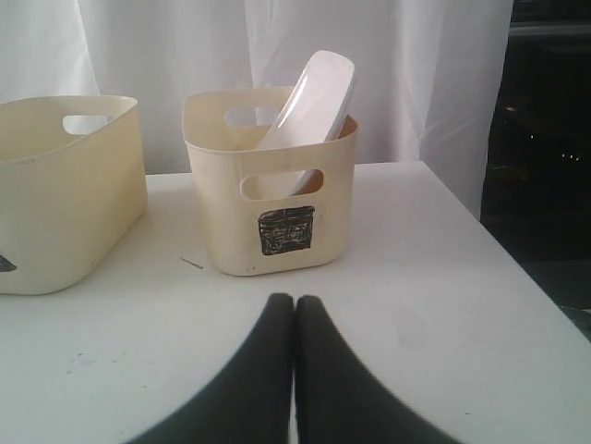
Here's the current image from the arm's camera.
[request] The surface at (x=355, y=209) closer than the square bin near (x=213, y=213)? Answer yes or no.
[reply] no
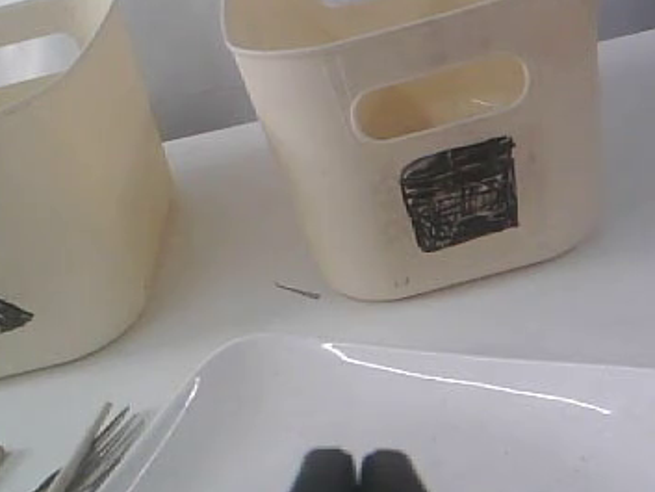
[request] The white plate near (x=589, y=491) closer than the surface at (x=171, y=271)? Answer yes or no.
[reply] yes
